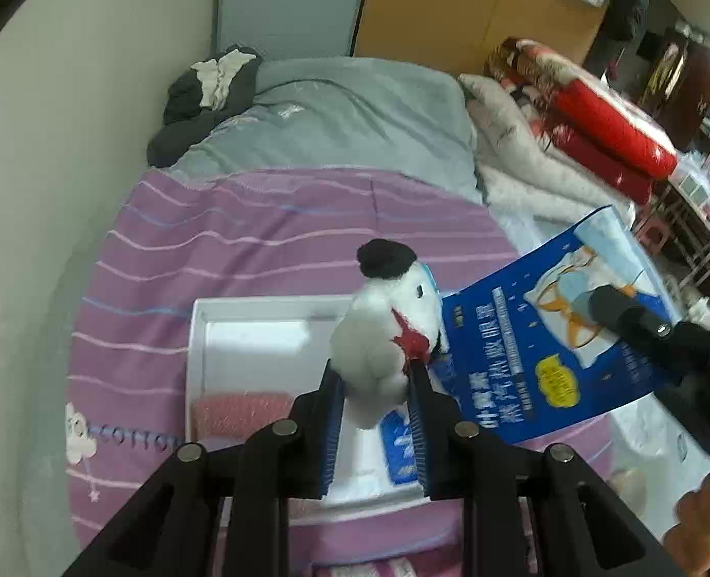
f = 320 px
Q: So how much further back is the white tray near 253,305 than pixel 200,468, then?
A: The white tray near 253,305 is 8.6 in farther back.
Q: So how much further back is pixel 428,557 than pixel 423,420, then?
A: Pixel 428,557 is 4.1 in farther back.
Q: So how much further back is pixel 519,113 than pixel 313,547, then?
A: Pixel 519,113 is 14.9 in farther back.
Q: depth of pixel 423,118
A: It's about 24.6 in away.
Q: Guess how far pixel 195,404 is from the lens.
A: I'd estimate 8.3 in.
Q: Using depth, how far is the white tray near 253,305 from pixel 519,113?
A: Approximately 26.7 in.
